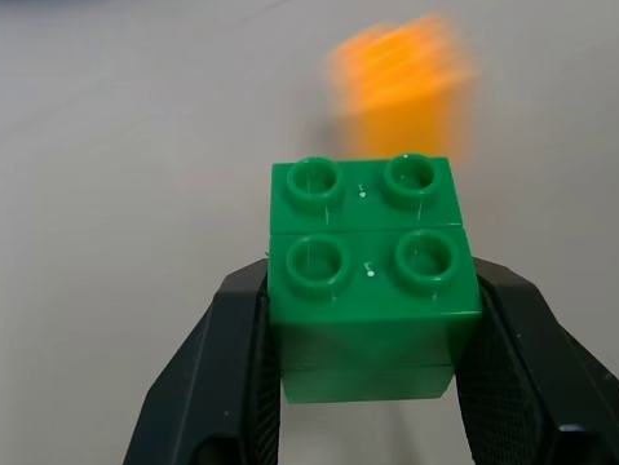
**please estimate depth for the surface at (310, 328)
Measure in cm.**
Along the camera's viewing axis, the surface at (310, 328) is 8 cm out.

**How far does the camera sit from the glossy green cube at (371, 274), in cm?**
The estimated depth of the glossy green cube at (371, 274) from the camera is 8 cm.

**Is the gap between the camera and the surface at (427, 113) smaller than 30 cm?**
Yes.

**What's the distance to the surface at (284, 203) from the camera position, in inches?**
The range from the camera to the surface at (284, 203) is 3 in.

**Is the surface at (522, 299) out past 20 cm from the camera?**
No.

